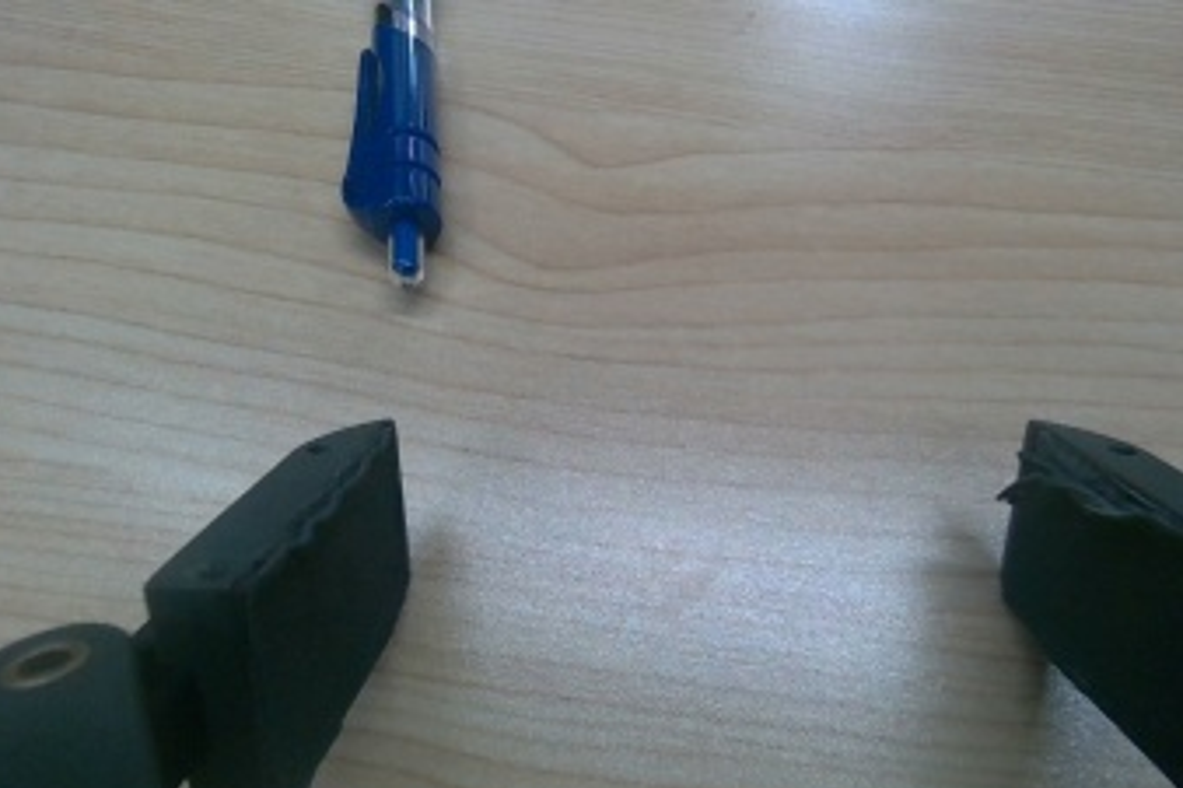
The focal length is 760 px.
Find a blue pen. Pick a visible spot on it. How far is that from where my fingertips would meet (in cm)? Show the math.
Where the fingertips would meet: pixel (699, 464), depth ≈ 11.2 cm
Blue pen: pixel (390, 183), depth ≈ 12.5 cm
Ahead = object depth - fingertip depth = 12.5 - 11.2 = 1.3 cm
Right of the fingertips ≈ -5.0 cm
Down from the fingertips ≈ -4.5 cm
Straight-line distance = sqrt(ahead^2 + right^2 + down^2) = sqrt(1.3^2 + (-5.0)^2 + (-4.5)^2) = 6.9 cm
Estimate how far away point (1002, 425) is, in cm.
11.6
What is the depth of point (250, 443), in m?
0.114
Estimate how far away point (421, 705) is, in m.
0.098
